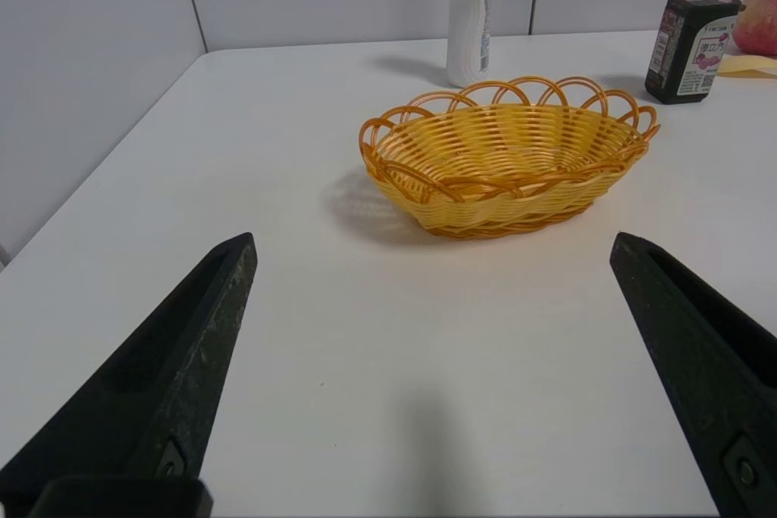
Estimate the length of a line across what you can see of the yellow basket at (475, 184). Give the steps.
True size ≈ 16.8 cm
Edges: (372, 178), (654, 133)
Size in pixels = sqrt((654 - 372)^2 + (178 - 133)^2) = 286 px
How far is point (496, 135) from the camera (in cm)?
32.9
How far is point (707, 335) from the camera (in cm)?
8.6
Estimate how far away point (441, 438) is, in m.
0.198
